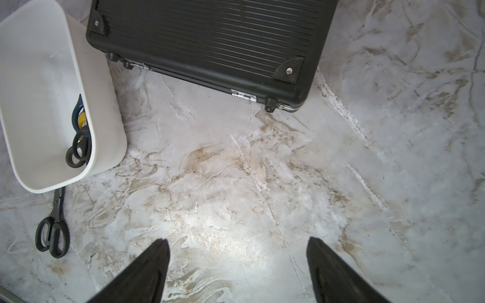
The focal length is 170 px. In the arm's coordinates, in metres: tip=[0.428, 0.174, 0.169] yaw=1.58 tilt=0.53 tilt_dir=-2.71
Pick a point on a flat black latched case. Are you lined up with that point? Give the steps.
Flat black latched case: at (209, 39)
Going straight down, the gripper lands at: (264, 190)
Error right in the picture ≈ -0.055 m
Error up in the picture ≈ 0.168 m
Picture right, in the arm's axes = (cos(yaw), sin(yaw)) = (cos(1.58), sin(1.58)) = (-0.009, 1.000)
Picture up, in the arm's axes = (-sin(yaw), cos(yaw)) = (-1.000, -0.009)
Move = error right * picture right + error up * picture up = -0.055 * (-0.009, 1.000) + 0.168 * (-1.000, -0.009) = (-0.168, -0.057) m
New position = tip + move = (0.428, 0.174) + (-0.168, -0.057) = (0.260, 0.117) m
Distance to move = sqrt((-0.168)^2 + (-0.057)^2) = 0.177 m
Lined up (within 0.02 m)? 0.177 >= 0.02, so no
